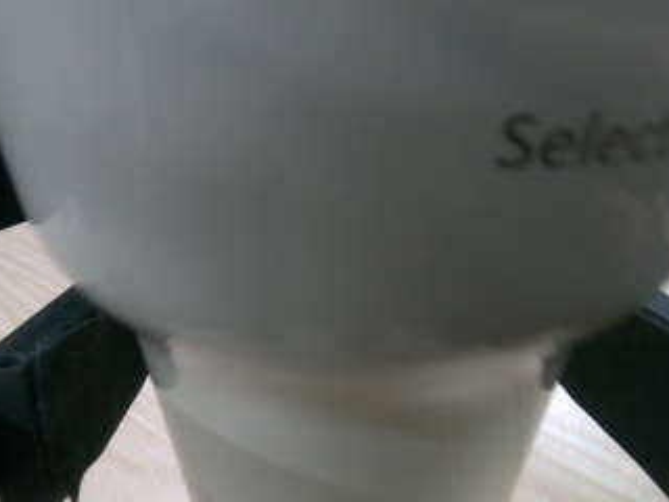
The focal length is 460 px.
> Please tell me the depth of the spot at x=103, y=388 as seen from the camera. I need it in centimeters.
7.3 cm
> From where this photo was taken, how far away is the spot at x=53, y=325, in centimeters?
6.6 cm
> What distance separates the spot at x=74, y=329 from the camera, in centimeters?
6.6 cm
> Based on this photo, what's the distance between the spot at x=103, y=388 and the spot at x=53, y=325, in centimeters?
1.4 cm
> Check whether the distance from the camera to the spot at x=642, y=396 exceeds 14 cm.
no
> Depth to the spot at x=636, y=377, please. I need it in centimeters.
7.6 cm
